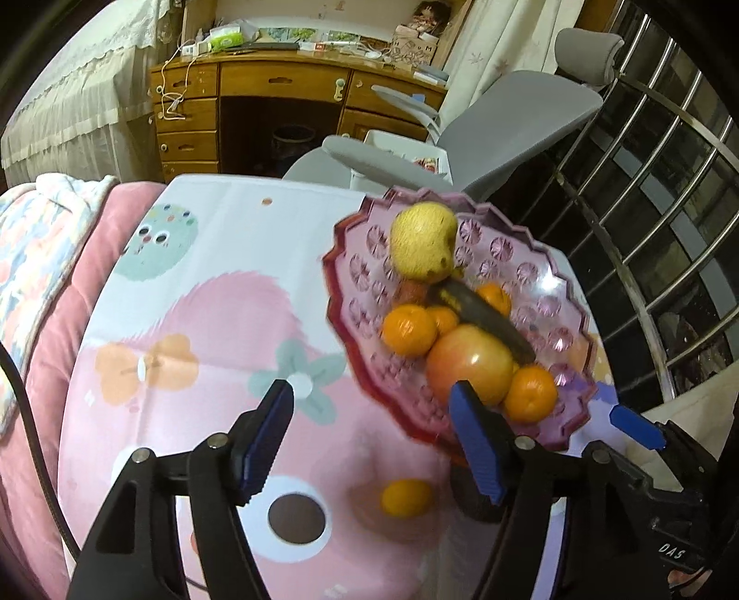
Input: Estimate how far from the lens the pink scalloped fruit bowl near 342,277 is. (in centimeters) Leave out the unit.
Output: 19.3
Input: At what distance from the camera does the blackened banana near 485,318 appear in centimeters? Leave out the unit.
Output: 22.2
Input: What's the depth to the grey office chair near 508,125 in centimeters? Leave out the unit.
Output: 44.2
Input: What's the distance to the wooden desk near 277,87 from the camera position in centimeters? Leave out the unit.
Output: 74.5
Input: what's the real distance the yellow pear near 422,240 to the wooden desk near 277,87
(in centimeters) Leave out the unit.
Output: 98.9
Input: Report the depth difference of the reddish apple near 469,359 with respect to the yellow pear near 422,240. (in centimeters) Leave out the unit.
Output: -4.0
